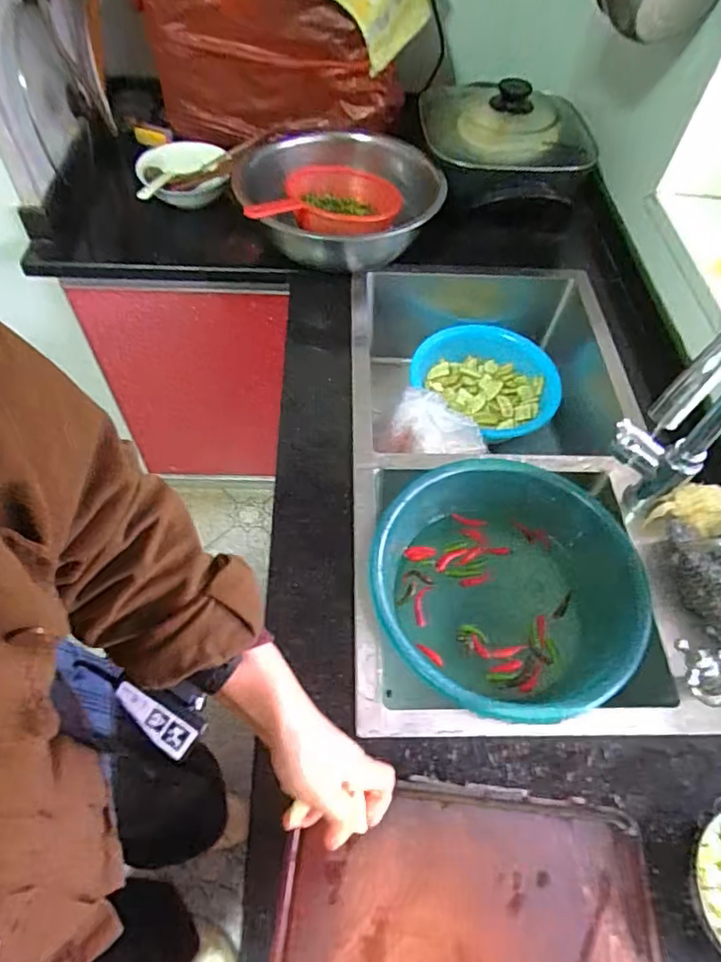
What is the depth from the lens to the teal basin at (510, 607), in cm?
67.9
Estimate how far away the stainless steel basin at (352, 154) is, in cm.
95.9
